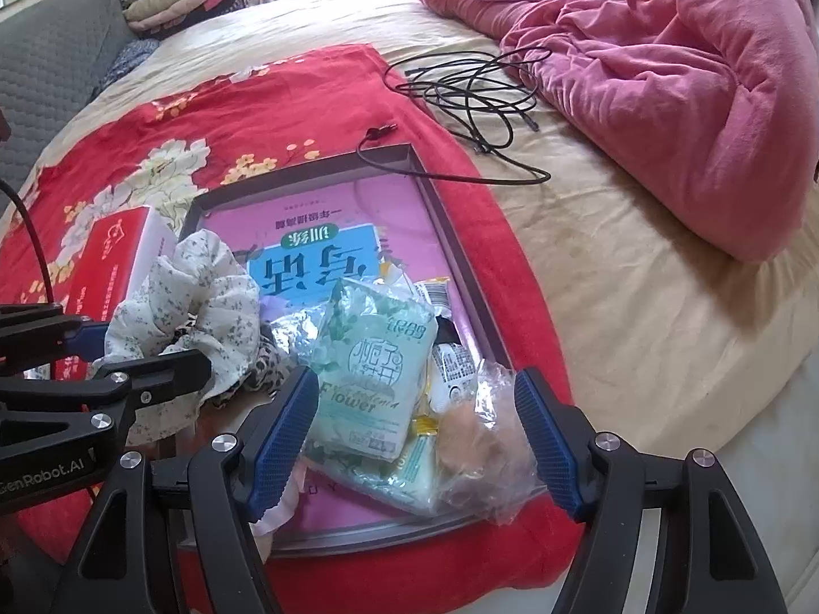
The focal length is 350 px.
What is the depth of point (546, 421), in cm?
8.8
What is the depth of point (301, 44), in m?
0.652
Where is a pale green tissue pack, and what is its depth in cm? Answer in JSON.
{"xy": [377, 337], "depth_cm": 15.9}
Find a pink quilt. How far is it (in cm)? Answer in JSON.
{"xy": [677, 91], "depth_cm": 23.2}
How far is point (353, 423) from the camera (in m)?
0.145
